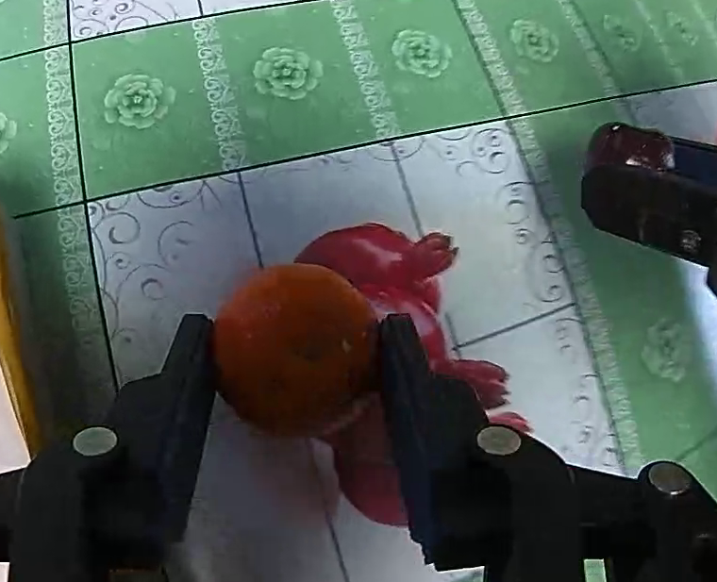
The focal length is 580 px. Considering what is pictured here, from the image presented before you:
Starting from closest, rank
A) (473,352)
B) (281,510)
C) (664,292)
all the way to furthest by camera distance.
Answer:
1. (281,510)
2. (473,352)
3. (664,292)

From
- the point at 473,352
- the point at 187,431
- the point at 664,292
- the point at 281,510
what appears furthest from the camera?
the point at 664,292

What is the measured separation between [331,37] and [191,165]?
2.66 inches

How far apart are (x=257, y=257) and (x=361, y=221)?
0.033m

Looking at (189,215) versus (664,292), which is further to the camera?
(664,292)

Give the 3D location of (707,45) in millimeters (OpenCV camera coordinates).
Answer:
(182, -113, 238)

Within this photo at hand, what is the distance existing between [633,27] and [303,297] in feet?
0.701

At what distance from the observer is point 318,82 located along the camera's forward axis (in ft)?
0.587

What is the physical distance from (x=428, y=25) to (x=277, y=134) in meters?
0.074

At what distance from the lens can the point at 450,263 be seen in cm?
17.6

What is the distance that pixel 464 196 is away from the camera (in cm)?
18.2

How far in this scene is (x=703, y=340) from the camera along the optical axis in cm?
19.5

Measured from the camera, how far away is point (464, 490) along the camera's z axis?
0.264 ft

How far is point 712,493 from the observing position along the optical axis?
0.597 ft

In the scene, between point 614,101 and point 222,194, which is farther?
point 614,101

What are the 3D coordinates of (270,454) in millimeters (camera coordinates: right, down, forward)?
(-23, 45, 152)

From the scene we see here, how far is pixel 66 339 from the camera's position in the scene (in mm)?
145

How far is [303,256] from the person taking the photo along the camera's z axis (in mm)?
166

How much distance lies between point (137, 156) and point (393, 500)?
0.124 meters

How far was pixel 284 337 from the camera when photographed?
107mm

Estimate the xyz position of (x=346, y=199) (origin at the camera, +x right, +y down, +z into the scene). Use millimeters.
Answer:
(-3, -27, 173)

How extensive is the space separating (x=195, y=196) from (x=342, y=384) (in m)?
0.081

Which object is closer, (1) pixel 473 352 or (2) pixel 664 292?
(1) pixel 473 352
